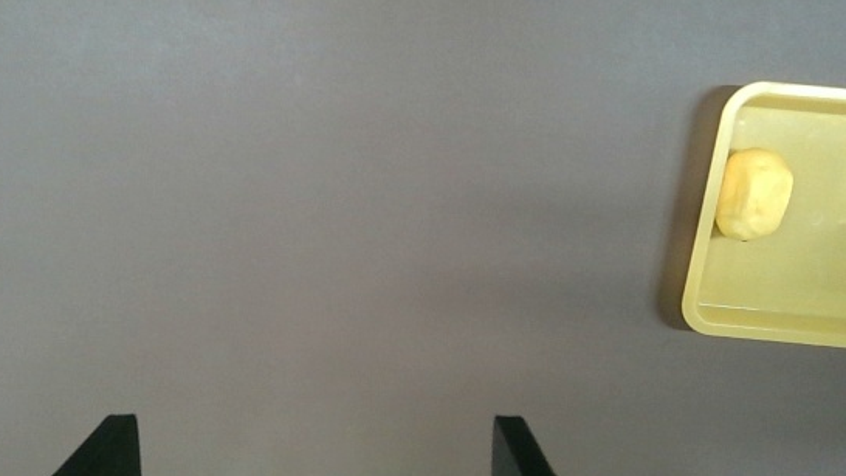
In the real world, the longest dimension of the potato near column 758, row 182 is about 89 mm.
